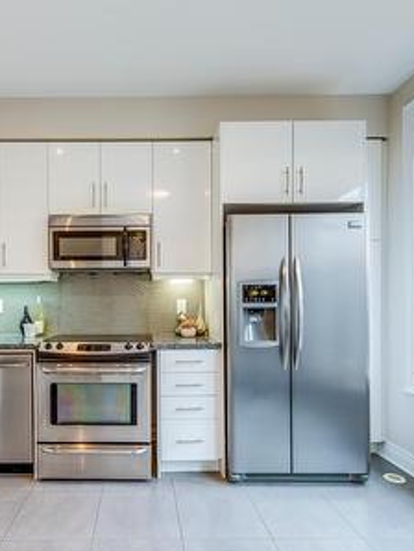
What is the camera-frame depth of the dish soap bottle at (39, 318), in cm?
383.0
